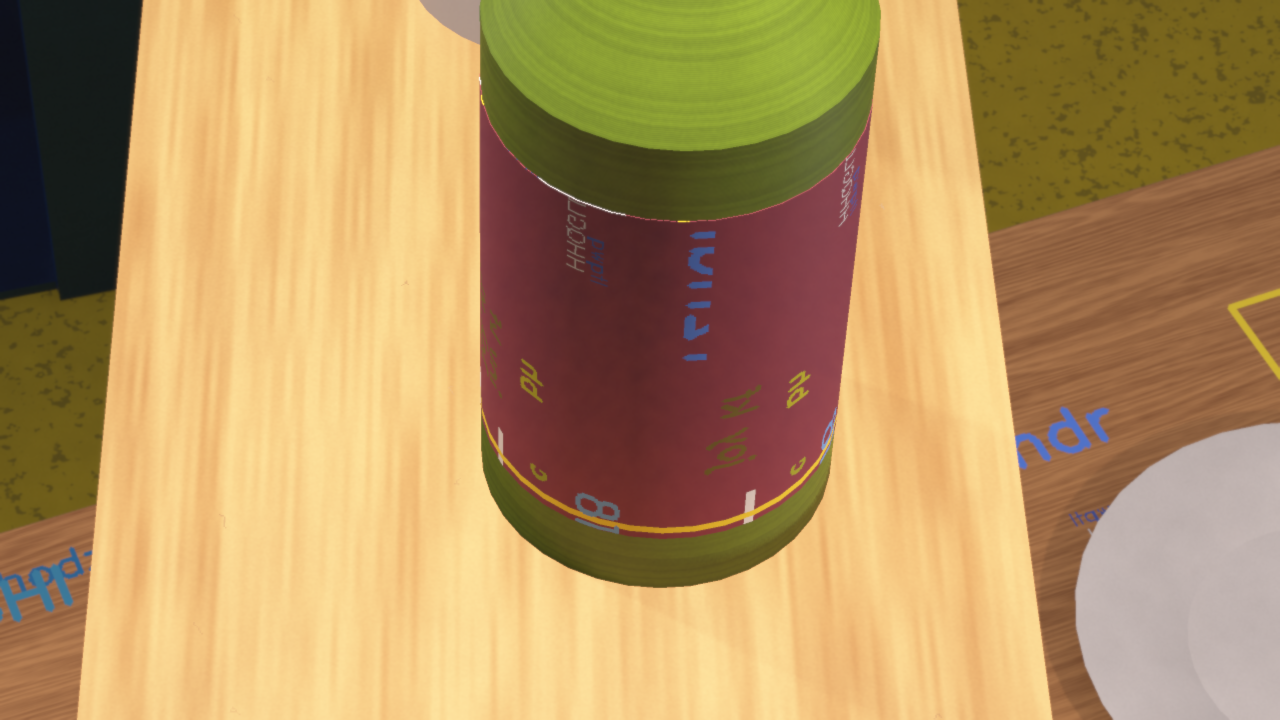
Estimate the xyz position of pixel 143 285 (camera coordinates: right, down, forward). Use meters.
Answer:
(-0.100, -0.015, 0.706)

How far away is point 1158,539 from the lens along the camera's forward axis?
4.294ft

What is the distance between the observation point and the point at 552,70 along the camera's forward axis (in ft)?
1.887

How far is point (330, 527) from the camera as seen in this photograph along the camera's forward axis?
0.666 metres

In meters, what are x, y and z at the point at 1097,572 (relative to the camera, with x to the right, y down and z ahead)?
(0.169, 0.079, 1.294)

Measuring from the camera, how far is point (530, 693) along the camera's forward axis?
2.106ft

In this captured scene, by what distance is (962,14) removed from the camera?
2.868 m

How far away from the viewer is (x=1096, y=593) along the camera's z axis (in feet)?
4.224

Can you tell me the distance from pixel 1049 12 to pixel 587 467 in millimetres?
2283

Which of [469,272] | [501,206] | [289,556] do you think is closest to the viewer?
[501,206]

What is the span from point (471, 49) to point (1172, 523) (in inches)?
24.46

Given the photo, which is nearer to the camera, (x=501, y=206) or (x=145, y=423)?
(x=501, y=206)

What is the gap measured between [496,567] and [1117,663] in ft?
2.109

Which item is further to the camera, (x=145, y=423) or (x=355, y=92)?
(x=355, y=92)

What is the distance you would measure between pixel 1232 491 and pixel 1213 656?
75 millimetres

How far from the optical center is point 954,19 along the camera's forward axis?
0.765 metres

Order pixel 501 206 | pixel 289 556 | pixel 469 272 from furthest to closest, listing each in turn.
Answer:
pixel 469 272, pixel 289 556, pixel 501 206

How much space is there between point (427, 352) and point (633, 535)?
0.237 ft

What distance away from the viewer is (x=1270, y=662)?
1.281m

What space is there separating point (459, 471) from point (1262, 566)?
69.1 centimetres

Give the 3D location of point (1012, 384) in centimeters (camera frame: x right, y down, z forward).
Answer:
(14.6, 1.0, 137.2)

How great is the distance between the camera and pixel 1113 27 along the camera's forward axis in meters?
2.864

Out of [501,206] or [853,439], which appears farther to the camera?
[853,439]
